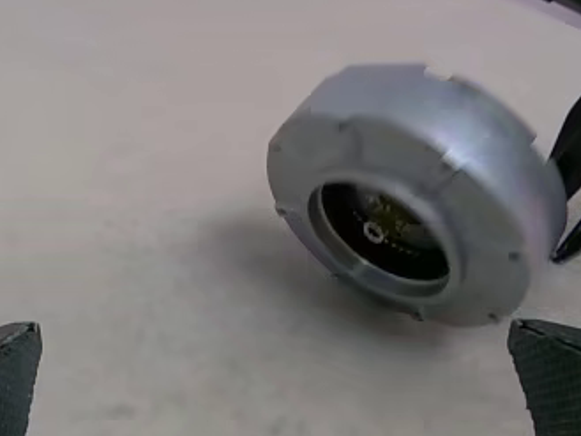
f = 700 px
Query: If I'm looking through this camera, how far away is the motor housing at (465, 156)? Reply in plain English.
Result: The motor housing at (465, 156) sits about 19.6 cm away.
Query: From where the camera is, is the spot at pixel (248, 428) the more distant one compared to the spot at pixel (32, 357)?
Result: Yes.
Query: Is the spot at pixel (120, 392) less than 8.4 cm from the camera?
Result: No.
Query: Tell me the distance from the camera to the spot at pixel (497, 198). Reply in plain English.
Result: About 19.6 cm from the camera.
